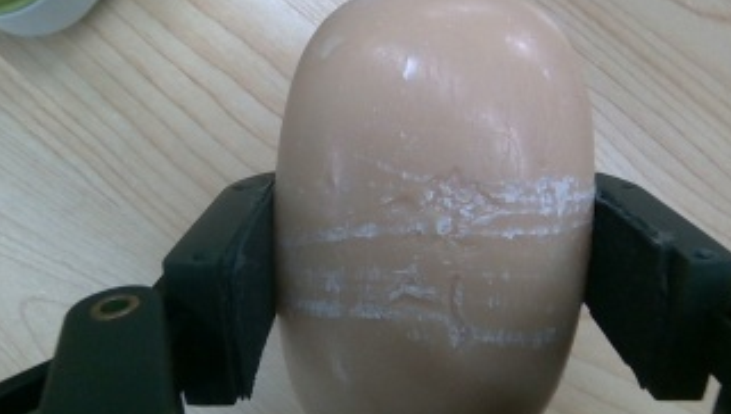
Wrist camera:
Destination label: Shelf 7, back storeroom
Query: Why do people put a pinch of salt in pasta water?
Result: It seasons the pasta as it cooks, so it tastes less bland.
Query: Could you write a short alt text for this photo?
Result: A smooth, peach-tan oval object with whitish scuff marks sits between two dark gripper jaws above a pale wood-grain surface.
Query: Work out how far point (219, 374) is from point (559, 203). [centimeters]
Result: roughly 5.8 cm
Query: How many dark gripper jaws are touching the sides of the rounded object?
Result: Two
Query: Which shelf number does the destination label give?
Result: Shelf 7
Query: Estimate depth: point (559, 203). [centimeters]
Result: roughly 7.9 cm
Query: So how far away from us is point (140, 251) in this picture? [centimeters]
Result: roughly 16.7 cm
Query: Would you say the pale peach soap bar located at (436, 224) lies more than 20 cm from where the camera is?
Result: no
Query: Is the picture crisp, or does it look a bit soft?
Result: A bit soft
